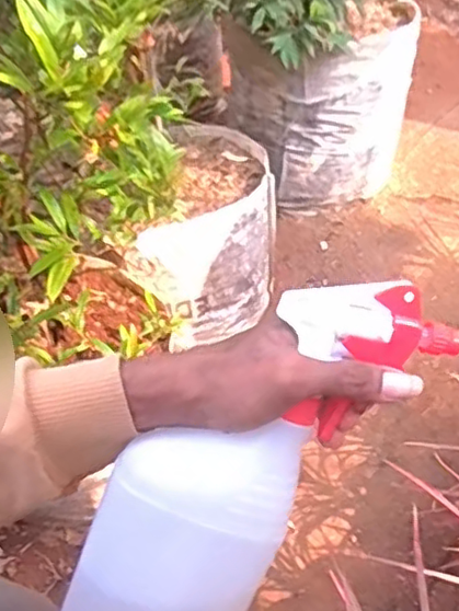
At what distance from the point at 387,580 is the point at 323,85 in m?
0.885

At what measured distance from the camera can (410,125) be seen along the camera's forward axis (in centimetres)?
174.7

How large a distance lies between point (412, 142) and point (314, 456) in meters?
1.007

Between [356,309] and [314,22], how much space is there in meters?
0.931

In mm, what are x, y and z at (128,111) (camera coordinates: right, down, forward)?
(-78, -147, 579)

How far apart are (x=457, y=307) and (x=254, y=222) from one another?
447 mm

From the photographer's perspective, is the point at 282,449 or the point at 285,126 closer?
the point at 282,449

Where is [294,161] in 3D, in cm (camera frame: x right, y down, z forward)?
(12.8, -26.6, 137.1)

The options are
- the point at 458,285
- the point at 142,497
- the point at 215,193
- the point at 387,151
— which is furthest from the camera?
the point at 387,151

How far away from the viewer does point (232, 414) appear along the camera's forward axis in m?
0.322

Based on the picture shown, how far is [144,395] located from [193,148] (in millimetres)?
901

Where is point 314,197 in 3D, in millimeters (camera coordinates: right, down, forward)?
(176, -208, 1421)

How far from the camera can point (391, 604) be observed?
785 millimetres

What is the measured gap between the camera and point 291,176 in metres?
1.383

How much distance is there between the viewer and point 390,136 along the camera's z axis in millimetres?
1477

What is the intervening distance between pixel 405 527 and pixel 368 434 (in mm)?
162

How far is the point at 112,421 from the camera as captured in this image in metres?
0.340

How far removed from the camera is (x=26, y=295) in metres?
0.777

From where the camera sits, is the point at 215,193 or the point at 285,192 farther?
the point at 285,192

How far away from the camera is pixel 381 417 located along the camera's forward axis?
1004 mm

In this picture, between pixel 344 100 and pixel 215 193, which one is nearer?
pixel 215 193

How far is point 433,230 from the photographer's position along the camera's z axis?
55.99 inches

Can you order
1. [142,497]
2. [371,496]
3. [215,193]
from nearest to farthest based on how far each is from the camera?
[142,497]
[371,496]
[215,193]
